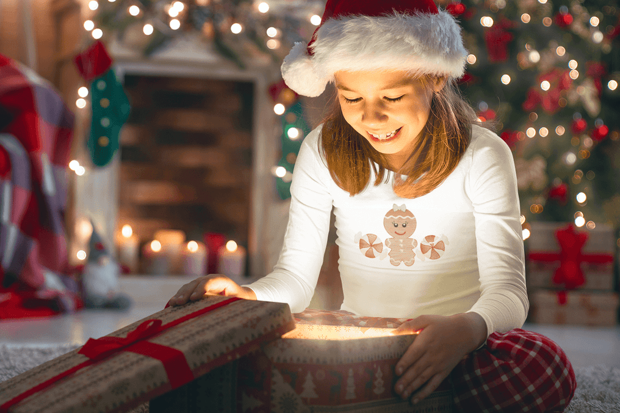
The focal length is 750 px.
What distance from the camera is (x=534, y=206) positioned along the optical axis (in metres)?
2.52

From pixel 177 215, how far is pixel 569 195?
143cm

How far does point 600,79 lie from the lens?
2764mm

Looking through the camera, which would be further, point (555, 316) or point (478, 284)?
point (555, 316)

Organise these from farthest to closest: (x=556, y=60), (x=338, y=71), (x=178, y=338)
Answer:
(x=556, y=60)
(x=338, y=71)
(x=178, y=338)

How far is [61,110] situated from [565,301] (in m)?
1.74

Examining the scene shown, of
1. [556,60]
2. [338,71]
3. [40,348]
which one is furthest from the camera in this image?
[556,60]

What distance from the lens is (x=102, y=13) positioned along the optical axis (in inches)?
101

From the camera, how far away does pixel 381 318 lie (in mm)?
990

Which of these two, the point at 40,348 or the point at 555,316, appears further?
the point at 555,316

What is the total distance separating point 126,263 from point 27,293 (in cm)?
54

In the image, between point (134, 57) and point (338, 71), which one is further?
point (134, 57)

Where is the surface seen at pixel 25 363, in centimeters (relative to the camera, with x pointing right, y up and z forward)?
(-51, -28, 134)

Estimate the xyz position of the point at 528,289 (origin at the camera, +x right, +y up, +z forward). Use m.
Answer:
(0.64, -0.24, 2.24)

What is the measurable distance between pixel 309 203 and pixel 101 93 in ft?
5.36

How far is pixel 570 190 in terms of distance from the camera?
2600mm

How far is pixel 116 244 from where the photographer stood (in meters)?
2.73

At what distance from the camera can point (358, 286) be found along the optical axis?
1.14 m

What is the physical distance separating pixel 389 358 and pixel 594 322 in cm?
158

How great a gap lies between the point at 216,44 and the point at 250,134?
1.28 ft

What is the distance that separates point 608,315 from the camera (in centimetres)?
226

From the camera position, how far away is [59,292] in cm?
221

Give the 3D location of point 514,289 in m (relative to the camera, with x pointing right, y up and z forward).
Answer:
(0.27, -0.11, 0.99)
